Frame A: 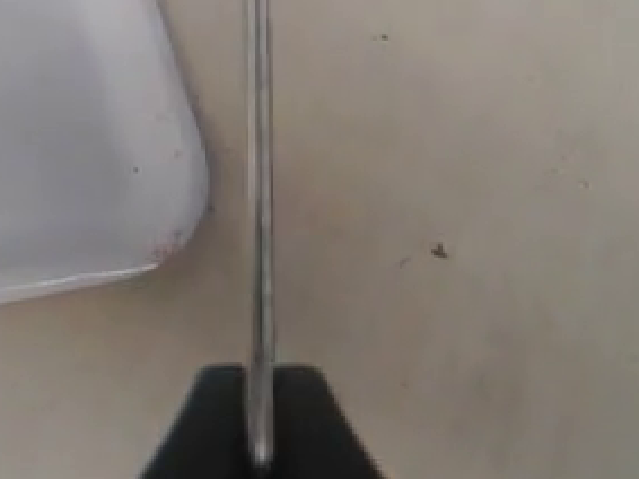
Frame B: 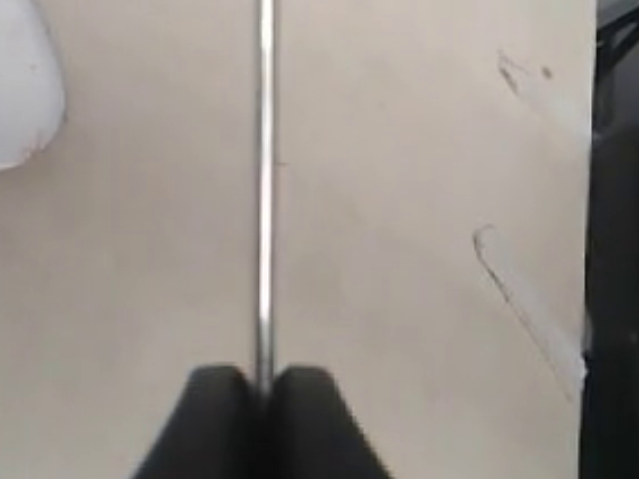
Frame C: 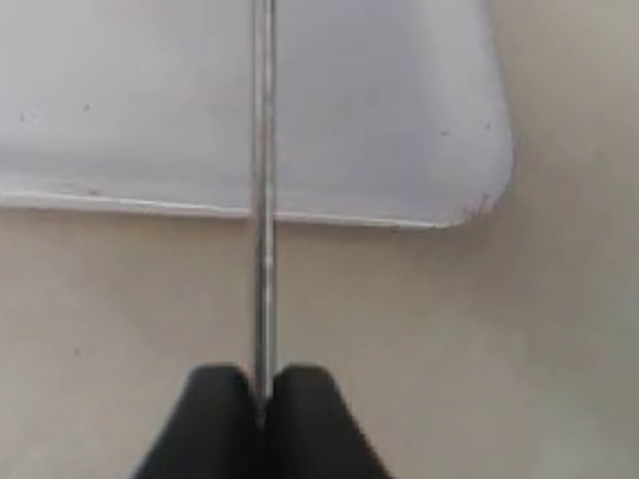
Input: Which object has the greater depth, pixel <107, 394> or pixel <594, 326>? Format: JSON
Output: {"result": "pixel <594, 326>"}
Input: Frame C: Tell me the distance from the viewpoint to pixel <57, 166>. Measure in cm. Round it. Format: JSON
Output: {"result_cm": 23}
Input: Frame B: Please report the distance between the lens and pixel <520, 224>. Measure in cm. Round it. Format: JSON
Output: {"result_cm": 44}
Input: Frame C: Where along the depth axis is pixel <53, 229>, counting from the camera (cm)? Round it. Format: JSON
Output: {"result_cm": 23}
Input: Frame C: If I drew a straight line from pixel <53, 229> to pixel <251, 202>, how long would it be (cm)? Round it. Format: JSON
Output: {"result_cm": 5}
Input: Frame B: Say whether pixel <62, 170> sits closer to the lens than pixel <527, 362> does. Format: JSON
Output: {"result": true}
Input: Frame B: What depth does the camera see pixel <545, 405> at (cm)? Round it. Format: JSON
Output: {"result_cm": 40}
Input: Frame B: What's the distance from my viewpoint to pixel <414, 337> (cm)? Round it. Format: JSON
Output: {"result_cm": 37}
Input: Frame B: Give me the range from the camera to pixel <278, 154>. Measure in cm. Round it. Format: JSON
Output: {"result_cm": 37}
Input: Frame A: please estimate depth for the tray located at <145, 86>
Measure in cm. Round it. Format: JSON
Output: {"result_cm": 28}
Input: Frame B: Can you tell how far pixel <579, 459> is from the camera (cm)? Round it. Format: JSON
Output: {"result_cm": 40}
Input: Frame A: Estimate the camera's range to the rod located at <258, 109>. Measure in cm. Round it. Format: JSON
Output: {"result_cm": 31}
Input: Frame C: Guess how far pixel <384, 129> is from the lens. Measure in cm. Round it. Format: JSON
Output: {"result_cm": 29}
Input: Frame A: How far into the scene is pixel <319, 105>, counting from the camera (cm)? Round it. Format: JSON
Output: {"result_cm": 32}
